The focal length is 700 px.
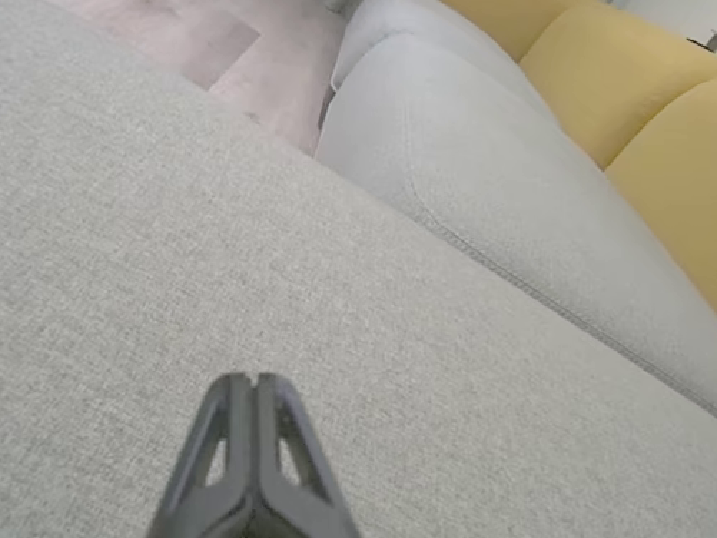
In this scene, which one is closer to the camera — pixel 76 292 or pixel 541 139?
pixel 76 292

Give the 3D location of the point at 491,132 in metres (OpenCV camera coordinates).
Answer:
(0.176, -0.183, 1.015)

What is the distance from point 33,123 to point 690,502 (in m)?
0.352

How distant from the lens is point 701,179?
4.591 feet

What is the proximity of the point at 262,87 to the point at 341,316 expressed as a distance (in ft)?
5.571

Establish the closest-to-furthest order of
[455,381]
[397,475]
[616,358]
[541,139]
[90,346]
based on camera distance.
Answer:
[90,346]
[397,475]
[455,381]
[616,358]
[541,139]

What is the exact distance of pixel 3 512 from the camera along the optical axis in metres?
0.150

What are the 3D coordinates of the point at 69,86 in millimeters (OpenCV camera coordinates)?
(-141, -90, 336)

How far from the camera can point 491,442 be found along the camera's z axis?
0.288 meters

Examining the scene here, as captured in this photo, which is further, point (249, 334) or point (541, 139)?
point (541, 139)

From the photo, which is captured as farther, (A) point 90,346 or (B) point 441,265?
(B) point 441,265

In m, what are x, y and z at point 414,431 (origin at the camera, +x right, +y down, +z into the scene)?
(0.021, 0.061, 0.264)

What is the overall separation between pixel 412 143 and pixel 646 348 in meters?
0.335

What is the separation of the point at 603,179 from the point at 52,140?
1196mm

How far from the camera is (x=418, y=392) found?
28.6 centimetres

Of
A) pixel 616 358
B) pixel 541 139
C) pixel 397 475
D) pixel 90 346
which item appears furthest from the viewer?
pixel 541 139

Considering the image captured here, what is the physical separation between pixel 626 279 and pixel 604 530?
54.9 centimetres

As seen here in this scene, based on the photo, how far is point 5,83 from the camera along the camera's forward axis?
0.998 ft

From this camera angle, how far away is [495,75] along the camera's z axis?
1791 millimetres

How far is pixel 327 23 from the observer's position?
3263 mm

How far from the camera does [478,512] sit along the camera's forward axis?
9.83 inches

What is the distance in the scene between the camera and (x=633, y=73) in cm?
191.7
